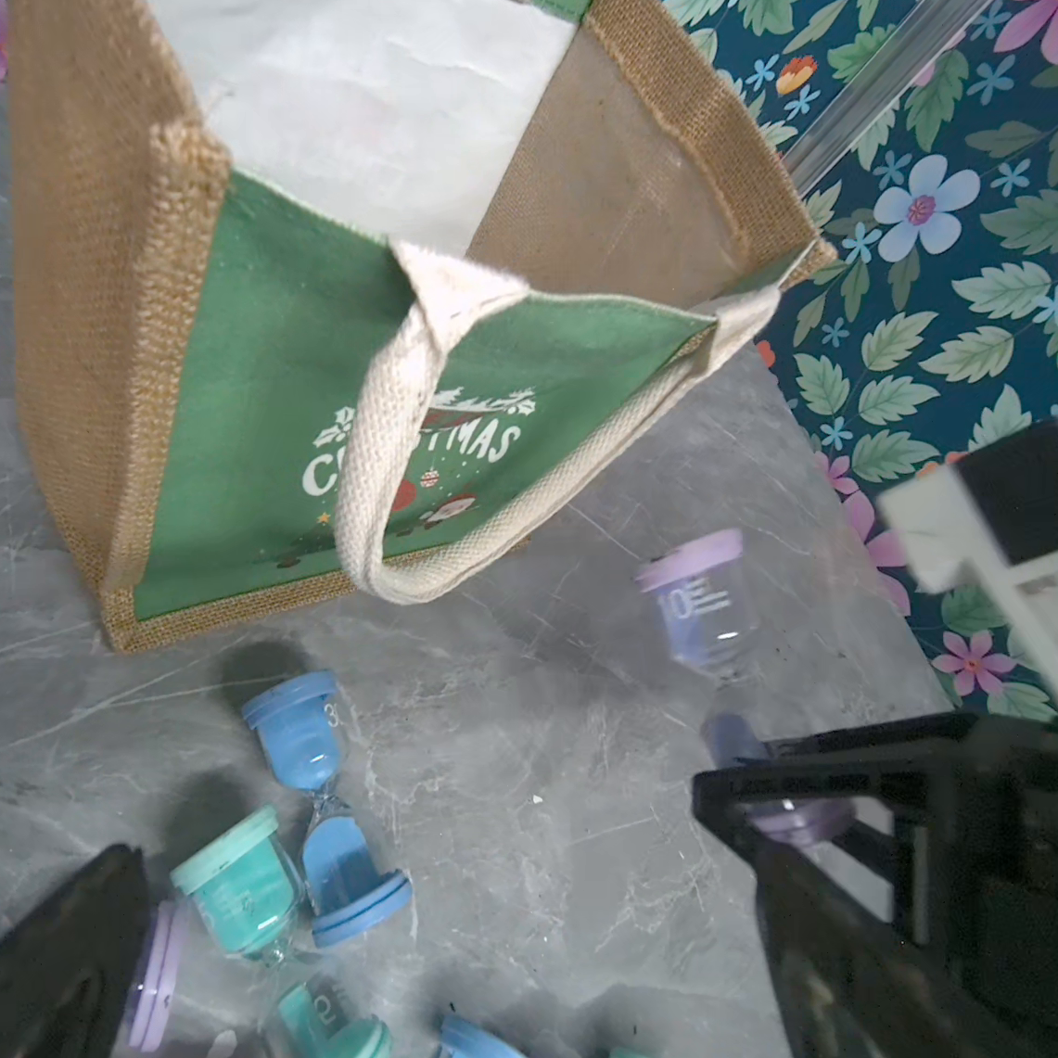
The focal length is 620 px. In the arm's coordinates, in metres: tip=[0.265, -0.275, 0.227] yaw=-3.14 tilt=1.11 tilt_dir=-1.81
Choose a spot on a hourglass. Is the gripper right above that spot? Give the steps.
Hourglass: at (699, 597)
Where the gripper would land: (243, 926)
Offset right in the image ~ 0.116 m
Offset up in the image ~ 0.090 m
Image right, in the arm's axes = (cos(yaw), sin(yaw)) = (cos(-3.14), sin(-3.14)) = (-1.000, -0.002)
Image up, in the arm's axes = (-sin(yaw), cos(yaw)) = (0.002, -1.000)
Move = offset right * image right + offset up * image up = 0.116 * (-1.000, -0.002) + 0.090 * (0.002, -1.000) = (-0.116, -0.090) m
Goal = tip + move = (0.265, -0.275) + (-0.116, -0.090) = (0.149, -0.365) m
Length of the move = sqrt((-0.116)**2 + (-0.090)**2) = 0.147 m
Lined up (within 0.02 m)? 0.147 >= 0.02, so no
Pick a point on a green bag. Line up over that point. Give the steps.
Green bag: at (275, 348)
Where the gripper would land: (243, 926)
Offset right in the image ~ -0.041 m (measured parallel to the ground, though from here the point appears right of the landing spot)
Offset up in the image ~ 0.116 m
Image right, in the arm's axes = (cos(yaw), sin(yaw)) = (cos(-3.14), sin(-3.14)) = (-1.000, -0.002)
Image up, in the arm's axes = (-sin(yaw), cos(yaw)) = (0.002, -1.000)
Move = offset right * image right + offset up * image up = -0.041 * (-1.000, -0.002) + 0.116 * (0.002, -1.000) = (0.041, -0.116) m
Goal = tip + move = (0.265, -0.275) + (0.041, -0.116) = (0.306, -0.391) m
Length of the move = sqrt(0.041**2 + (-0.116)**2) = 0.123 m
Lined up before moving (within 0.02 m)? 0.123 >= 0.02, so no
